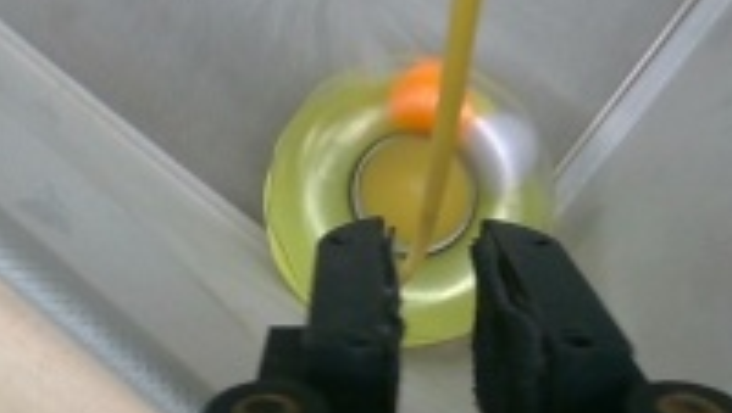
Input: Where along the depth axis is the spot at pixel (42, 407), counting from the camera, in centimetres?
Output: 29.4
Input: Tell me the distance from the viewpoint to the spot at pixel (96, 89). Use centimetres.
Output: 28.7
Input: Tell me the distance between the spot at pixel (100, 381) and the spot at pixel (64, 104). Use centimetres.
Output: 10.3
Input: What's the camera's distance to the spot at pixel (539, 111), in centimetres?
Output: 28.6
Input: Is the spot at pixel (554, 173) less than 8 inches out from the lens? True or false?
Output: False.
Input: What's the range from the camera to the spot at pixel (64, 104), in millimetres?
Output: 286
